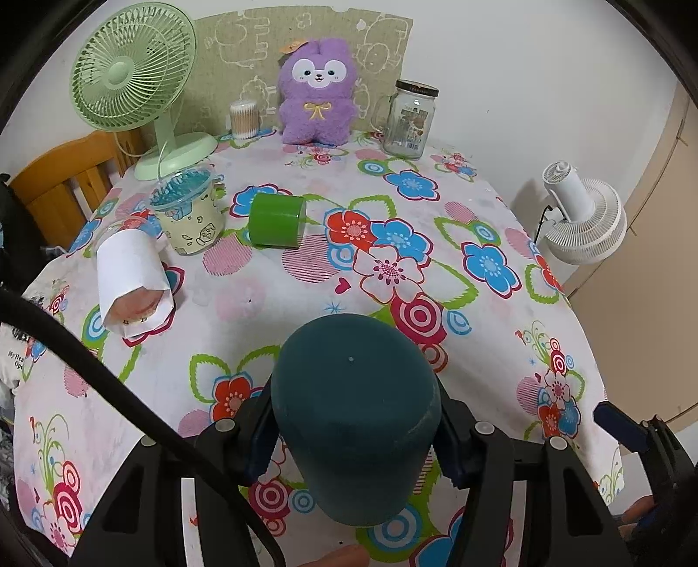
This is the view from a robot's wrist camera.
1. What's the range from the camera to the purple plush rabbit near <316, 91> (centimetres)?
33.8 centimetres
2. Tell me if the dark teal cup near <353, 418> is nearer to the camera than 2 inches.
nope
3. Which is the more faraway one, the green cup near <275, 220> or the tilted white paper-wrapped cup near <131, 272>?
the green cup
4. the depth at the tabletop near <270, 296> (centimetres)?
22.4 centimetres
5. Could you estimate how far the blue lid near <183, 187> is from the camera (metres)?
0.228 metres
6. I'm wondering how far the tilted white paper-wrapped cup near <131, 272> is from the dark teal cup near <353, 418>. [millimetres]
193 millimetres
